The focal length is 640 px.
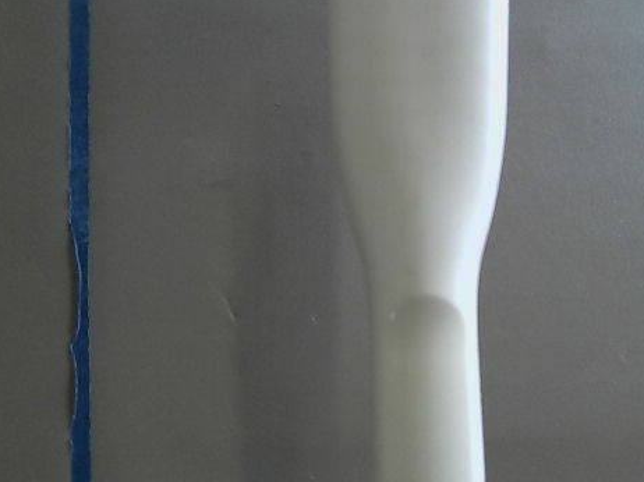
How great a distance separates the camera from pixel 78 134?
339mm

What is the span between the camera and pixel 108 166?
0.342m

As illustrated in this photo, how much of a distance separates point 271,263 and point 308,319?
1.48 inches

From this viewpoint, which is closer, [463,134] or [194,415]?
[463,134]

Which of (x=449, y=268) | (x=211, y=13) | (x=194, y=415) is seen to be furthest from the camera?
(x=194, y=415)

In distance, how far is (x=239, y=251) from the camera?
13.88 inches

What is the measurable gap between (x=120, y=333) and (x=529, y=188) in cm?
24.0

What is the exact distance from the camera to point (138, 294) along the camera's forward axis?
1.150ft

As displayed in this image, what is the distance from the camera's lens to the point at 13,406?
1.152 feet

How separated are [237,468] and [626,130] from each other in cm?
29.5

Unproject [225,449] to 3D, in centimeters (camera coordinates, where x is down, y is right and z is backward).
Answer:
(11.6, -5.4, -36.4)

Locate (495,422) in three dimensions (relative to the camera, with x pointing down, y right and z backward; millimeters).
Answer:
(108, 103, -377)

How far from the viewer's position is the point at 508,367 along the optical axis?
0.374 m

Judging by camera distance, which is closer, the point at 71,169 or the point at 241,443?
the point at 71,169

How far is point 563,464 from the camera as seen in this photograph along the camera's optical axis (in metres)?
0.384

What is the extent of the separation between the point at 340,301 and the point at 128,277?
11.4cm

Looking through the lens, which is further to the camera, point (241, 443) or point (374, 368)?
point (241, 443)

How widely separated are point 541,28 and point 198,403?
28.2 cm

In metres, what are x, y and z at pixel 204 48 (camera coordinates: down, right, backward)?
(-0.100, -0.061, -0.339)

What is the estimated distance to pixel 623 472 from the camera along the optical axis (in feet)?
1.274

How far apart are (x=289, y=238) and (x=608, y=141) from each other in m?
0.193

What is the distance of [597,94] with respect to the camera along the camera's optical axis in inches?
14.19

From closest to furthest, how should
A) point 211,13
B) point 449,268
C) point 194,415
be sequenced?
point 449,268
point 211,13
point 194,415
